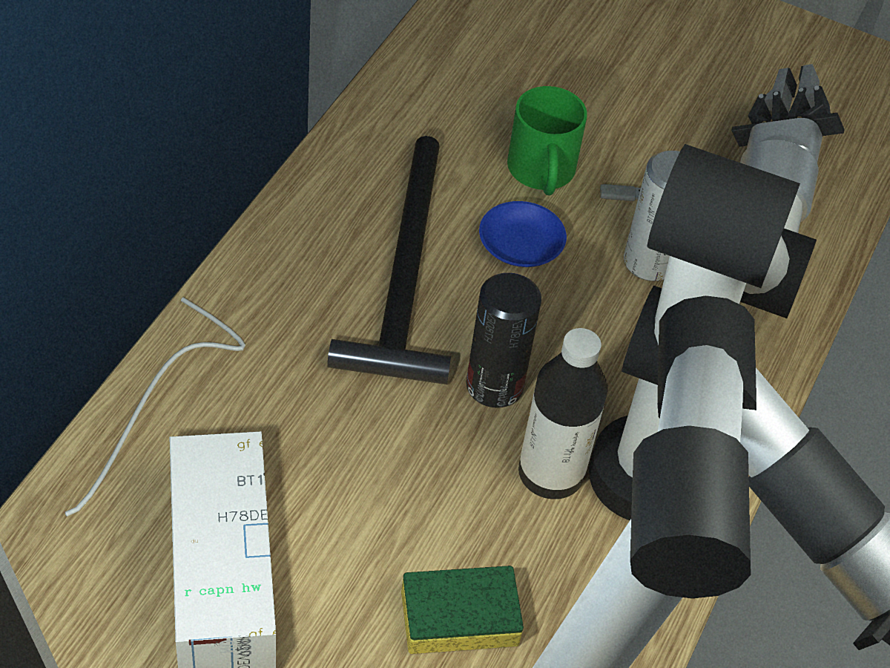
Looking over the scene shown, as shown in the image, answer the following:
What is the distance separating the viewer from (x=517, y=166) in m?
1.642

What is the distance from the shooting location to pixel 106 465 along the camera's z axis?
1.395 m

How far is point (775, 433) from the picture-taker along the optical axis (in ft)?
3.272

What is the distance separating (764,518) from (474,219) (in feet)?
3.473

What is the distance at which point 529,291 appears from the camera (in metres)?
1.387

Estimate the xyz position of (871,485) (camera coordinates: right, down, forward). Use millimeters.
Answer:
(668, 236, 2539)

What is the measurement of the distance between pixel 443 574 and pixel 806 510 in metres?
0.411

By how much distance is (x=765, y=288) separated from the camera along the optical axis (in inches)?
54.20

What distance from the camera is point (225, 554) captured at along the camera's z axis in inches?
49.89

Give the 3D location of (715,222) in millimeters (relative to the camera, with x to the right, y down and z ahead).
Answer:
(177, -73, 1060)

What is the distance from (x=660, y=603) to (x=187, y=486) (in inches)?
21.08

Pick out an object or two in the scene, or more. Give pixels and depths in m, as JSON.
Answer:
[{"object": "plug", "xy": [619, 192], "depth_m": 1.646}]

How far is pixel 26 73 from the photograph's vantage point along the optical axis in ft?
5.370

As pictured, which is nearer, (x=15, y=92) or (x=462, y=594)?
(x=462, y=594)

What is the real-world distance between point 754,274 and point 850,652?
1428 millimetres

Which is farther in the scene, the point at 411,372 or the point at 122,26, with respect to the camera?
the point at 122,26

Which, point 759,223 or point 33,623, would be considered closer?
point 759,223

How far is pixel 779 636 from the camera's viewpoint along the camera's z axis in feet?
7.737
